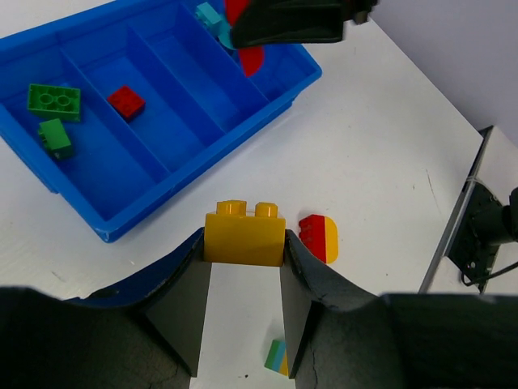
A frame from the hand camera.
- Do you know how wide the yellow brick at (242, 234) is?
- 3.1 centimeters or so.
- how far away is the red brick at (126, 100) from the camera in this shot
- I'd estimate 37.3 centimeters.
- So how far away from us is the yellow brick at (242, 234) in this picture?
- Somewhere near 12.2 centimeters.
